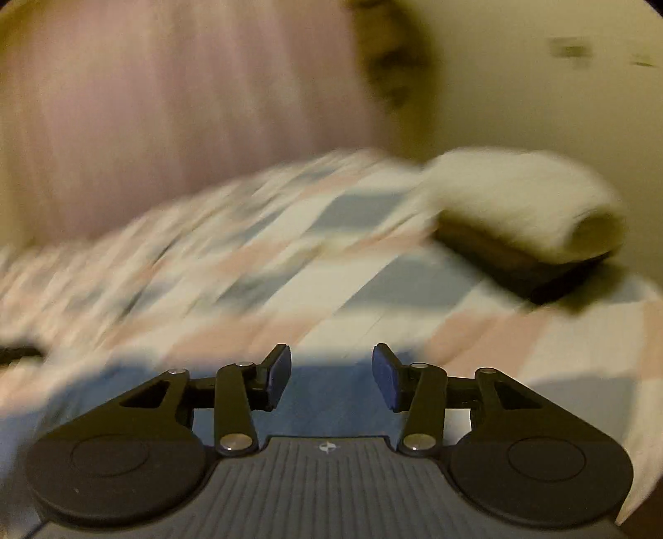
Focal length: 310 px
**Point column 268, row 86 from point column 218, row 113, distance?
[A] 2.34 metres
[B] 0.65 metres
[C] 0.34 metres
[D] 1.23 metres**
[C]

**Point column 411, row 116 from point column 294, row 27, distance?
[A] 0.58 metres
[B] 0.95 metres**
[B]

**Point column 471, row 357 from point column 481, row 527, distance?
[A] 0.46 metres
[B] 0.26 metres**
[B]

**Is point column 218, row 113 nearer than 0.63 metres to the camera or not?
[A] No
[B] Yes**
[A]

**Which sits closer to the camera, point column 481, row 527 or point column 346, row 211, in this frame?
[A] point column 346, row 211
[B] point column 481, row 527**
[B]

**Is point column 471, row 357 less than 0.2 metres away from where the picture was taken?
[A] Yes
[B] No**
[B]

